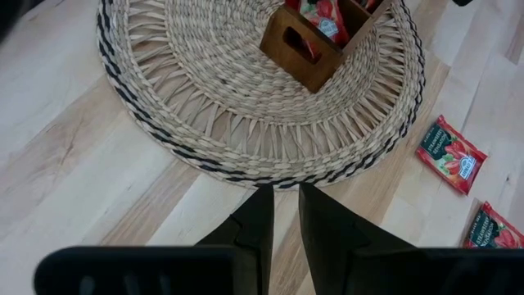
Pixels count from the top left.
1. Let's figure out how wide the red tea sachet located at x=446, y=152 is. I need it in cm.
7.3cm
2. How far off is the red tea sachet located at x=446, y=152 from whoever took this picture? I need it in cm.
30.2cm
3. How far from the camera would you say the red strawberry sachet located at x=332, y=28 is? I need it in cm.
25.7cm
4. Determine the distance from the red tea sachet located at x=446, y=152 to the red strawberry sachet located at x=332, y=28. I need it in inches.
7.6in
